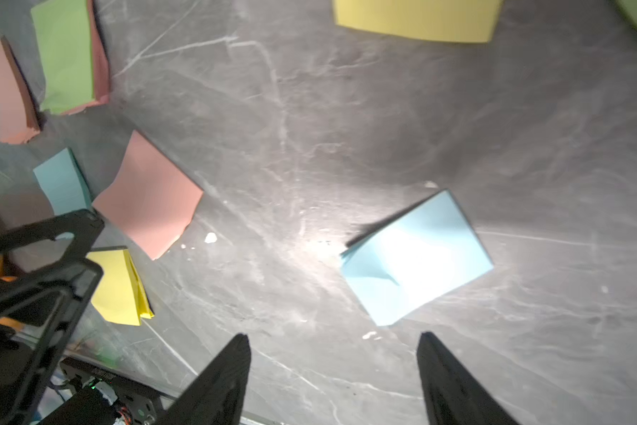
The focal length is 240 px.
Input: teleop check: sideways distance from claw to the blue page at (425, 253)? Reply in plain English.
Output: Just about 59 millimetres to the right.
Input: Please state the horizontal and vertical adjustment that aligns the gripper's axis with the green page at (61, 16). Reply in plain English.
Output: Go 201 millimetres to the left and 128 millimetres up.
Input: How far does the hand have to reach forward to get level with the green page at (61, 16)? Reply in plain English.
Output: That'd be 157 millimetres.
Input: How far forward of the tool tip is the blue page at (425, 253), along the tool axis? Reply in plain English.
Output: It's 57 millimetres.
